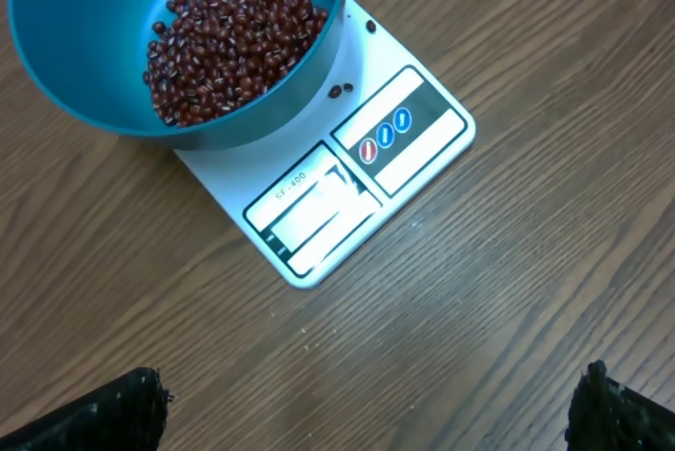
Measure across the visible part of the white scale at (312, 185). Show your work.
Real size ≈ 15.1 cm
Edges: (239, 225), (420, 63)
Size in pixels = √((420 − 239)² + (225 − 63)²) = 243 px
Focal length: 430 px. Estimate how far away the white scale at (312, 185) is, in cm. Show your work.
Depth = focal length × real size ÷ size in pixels = 430 × 15.1 ÷ 243 = 26.7 cm
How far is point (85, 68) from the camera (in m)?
0.229
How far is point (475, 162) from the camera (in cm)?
27.8
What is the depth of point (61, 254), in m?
0.292
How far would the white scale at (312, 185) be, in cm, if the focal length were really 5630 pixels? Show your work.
Depth = focal length × real size ÷ size in pixels = 5630 × 15.1 ÷ 243 = 349.8 cm
